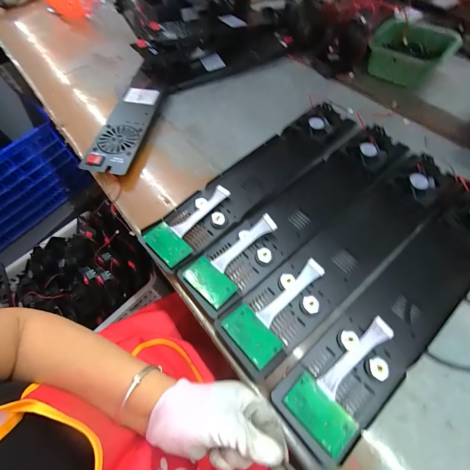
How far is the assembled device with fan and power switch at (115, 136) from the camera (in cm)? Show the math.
Edges: (143, 88), (101, 172)
Physical size ≈ 20.8 cm
Size in pixels = sqrt((143 - 101)^2 + (172 - 88)^2) = 94 px
Focal length ≈ 260 px
Depth = focal length * physical size / size in pixels = 260 * 20.8 / 94 = 57.5 cm
